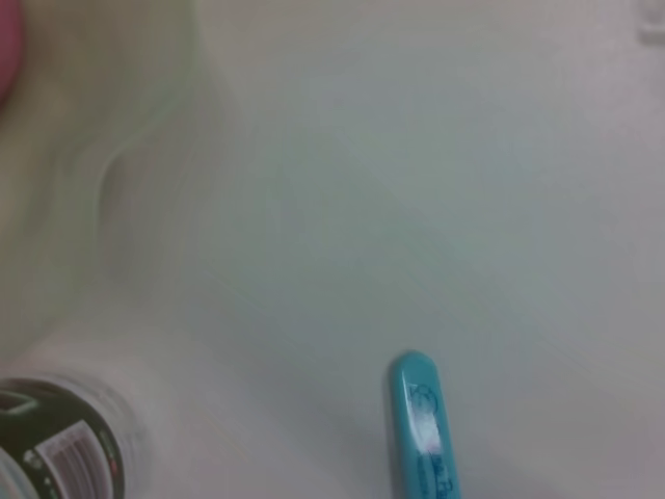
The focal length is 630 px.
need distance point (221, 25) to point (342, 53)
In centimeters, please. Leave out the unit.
4.2
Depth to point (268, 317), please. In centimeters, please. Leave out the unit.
20.9
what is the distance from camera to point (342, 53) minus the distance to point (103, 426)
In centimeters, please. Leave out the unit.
4.4
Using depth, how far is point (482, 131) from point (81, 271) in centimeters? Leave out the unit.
14.2
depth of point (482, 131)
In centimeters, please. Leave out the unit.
21.7
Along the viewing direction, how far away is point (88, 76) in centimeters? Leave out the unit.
20.7
